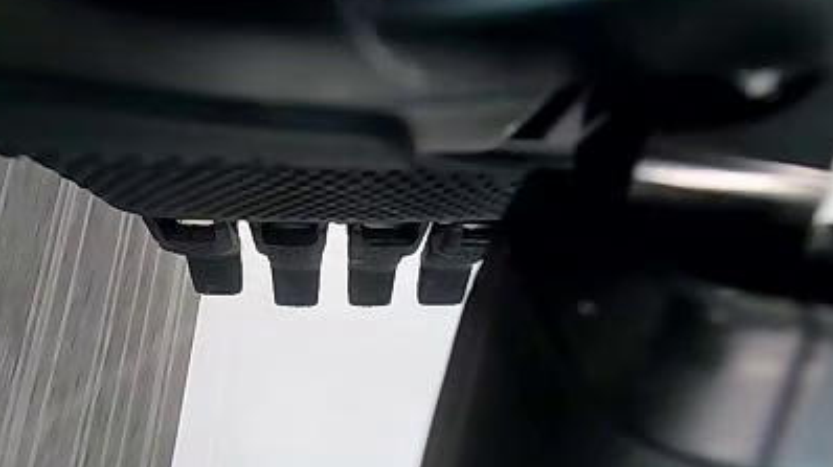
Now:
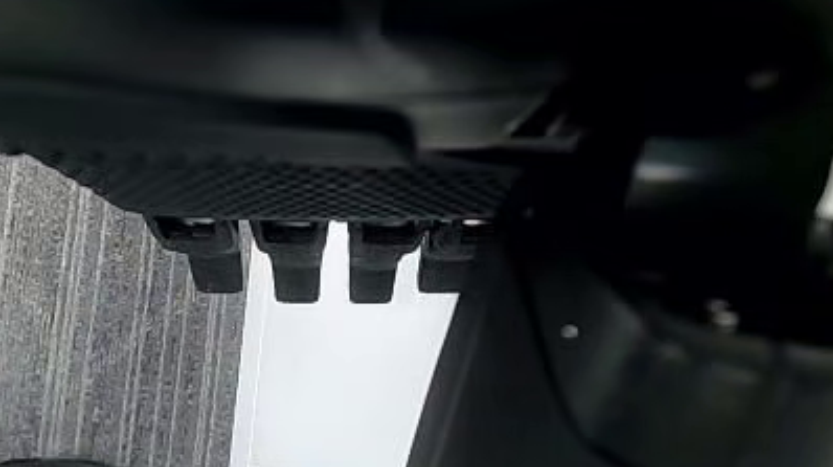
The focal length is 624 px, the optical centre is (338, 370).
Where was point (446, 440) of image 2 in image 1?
on the gripper
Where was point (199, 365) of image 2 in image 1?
[146, 419]
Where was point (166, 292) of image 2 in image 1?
[123, 351]
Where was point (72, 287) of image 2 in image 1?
[39, 338]
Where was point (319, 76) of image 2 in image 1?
on the gripper
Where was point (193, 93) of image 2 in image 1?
on the gripper
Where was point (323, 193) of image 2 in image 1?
on the gripper
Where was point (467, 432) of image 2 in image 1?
on the gripper
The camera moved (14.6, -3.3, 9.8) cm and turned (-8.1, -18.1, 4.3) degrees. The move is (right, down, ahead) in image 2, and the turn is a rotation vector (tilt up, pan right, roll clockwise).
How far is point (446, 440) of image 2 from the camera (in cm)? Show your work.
In image 1: it moves with the camera, so can't triangulate
Estimated depth ≈ 6.3 cm
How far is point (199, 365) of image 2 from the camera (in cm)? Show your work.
In image 1: (146, 419)
Lens distortion: small
With the camera's turn undone = (146, 419) rotated by (8.1, 18.1, -4.3) degrees = (350, 336)
Disparity in x = 350 - 199 = 151 px
Pixels from centre = 350 - 338 = 12 px
Depth = (focal length × move right - pixels from centre × move ahead) / disparity = (624 × 14.6 - 12 × 9.8) / 151 = (9110.4 - 117.6) / 151 = 8992.8 / 151 = 59.6 cm
